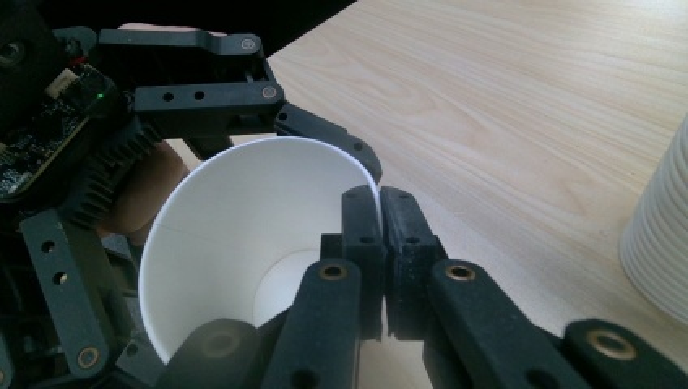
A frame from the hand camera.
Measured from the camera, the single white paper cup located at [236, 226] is 108mm away.
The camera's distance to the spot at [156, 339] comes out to 85mm.
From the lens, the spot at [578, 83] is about 255mm away.
